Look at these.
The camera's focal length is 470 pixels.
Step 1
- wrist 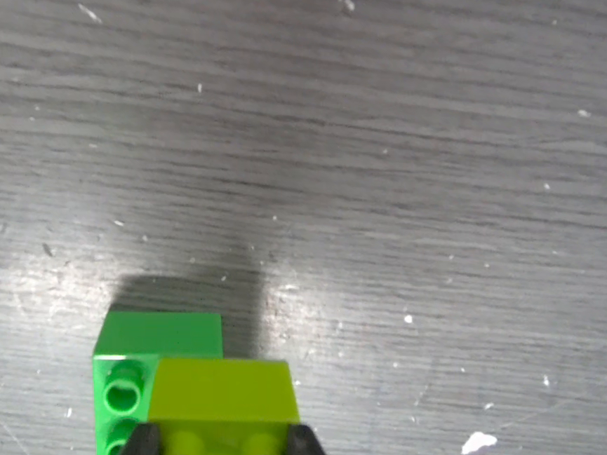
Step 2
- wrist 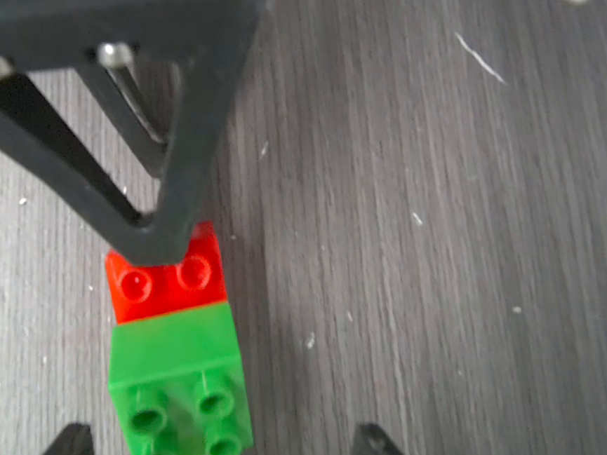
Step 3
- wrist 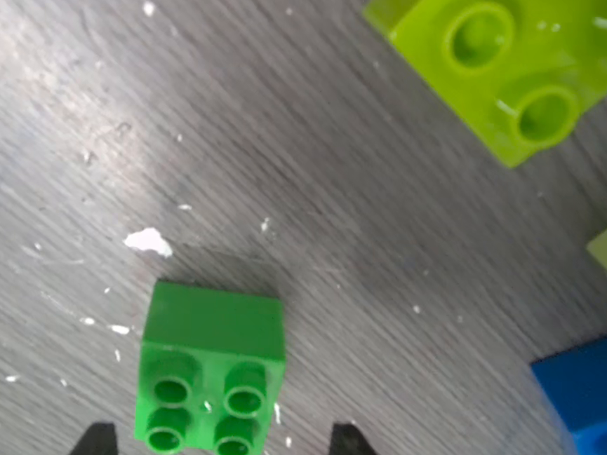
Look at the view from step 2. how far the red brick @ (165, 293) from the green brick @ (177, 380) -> 2.4cm
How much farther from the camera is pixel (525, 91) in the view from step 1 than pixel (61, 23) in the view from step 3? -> 4.8cm
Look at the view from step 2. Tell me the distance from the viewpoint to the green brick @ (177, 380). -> 11.1cm
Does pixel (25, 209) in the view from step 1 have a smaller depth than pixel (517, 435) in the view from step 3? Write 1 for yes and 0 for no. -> 1
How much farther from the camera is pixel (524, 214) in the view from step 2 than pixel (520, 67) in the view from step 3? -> 10.4cm
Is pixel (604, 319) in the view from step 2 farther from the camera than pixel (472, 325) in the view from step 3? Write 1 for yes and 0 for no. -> 1
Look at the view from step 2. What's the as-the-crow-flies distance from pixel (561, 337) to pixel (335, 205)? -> 8.5cm
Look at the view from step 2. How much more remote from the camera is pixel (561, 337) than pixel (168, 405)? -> 6.3cm
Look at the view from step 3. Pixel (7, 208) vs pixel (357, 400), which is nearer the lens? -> pixel (7, 208)
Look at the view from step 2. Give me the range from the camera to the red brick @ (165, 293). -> 12.5cm
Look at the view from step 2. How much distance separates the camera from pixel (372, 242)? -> 16.6cm
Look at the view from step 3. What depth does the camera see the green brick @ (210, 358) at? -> 10.3cm
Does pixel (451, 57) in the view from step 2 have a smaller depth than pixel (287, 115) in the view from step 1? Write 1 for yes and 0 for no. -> 0
